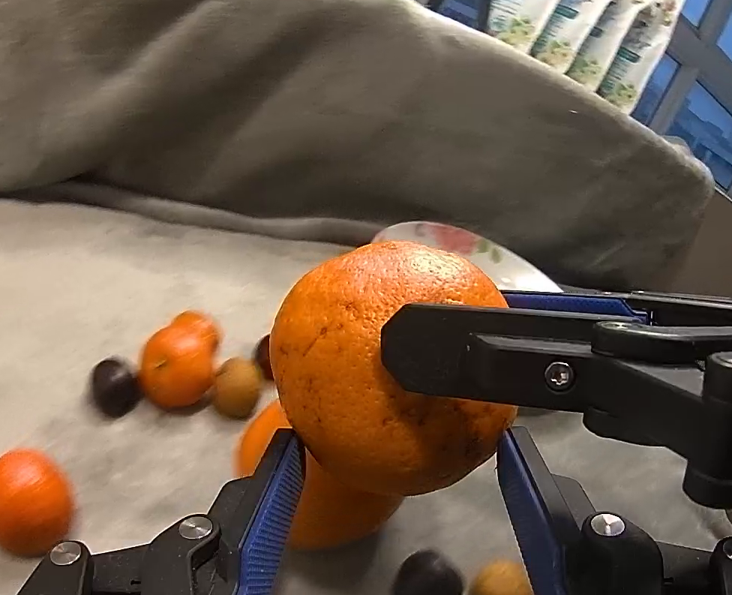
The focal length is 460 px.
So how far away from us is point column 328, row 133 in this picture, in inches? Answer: That's 12.3 in.
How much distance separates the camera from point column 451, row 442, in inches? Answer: Roughly 4.1 in from the viewpoint.
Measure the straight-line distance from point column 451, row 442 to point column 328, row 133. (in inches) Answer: 10.3 in or so.
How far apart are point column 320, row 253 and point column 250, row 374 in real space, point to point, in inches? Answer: About 6.0 in apart.
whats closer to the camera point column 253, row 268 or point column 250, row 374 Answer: Should be point column 250, row 374.
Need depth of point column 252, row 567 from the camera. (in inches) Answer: The camera is 2.8 in from point column 252, row 567.
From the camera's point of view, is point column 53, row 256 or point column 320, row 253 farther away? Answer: The farther one is point column 320, row 253.
